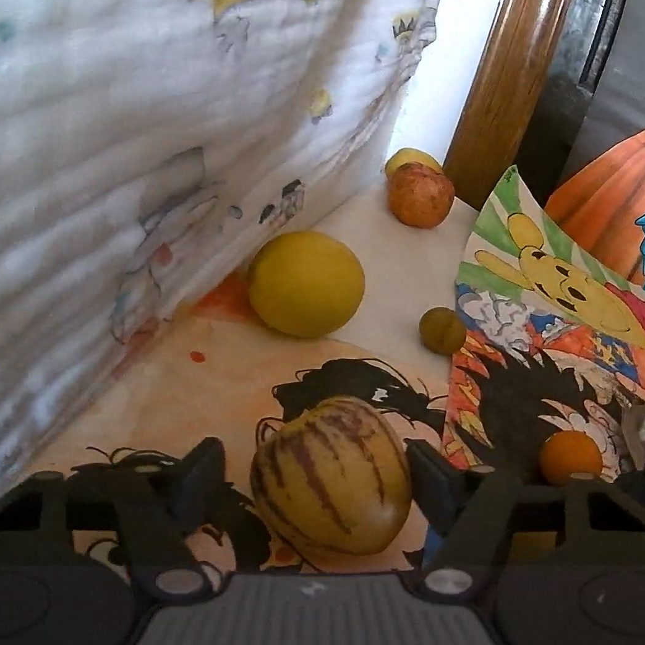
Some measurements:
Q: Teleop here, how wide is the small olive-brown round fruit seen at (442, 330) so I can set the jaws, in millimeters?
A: 29 millimeters
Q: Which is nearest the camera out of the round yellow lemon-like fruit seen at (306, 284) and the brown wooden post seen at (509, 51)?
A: the round yellow lemon-like fruit
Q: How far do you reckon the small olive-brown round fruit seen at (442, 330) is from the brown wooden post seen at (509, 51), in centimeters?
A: 36.6 centimeters
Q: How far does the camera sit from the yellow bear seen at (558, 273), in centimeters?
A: 44.0 centimeters
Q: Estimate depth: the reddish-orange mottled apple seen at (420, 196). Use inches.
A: 15.5 inches
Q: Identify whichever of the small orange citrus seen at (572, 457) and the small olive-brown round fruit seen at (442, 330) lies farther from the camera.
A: the small olive-brown round fruit
